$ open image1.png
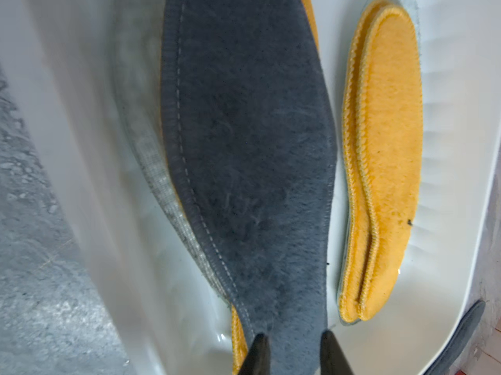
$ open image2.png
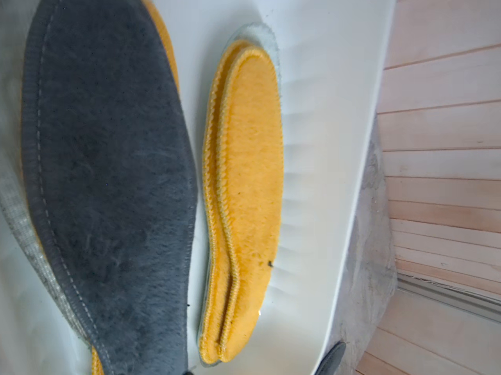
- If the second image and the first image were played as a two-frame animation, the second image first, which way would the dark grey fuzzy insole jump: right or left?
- right
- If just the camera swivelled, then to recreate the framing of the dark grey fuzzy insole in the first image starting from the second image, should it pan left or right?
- left
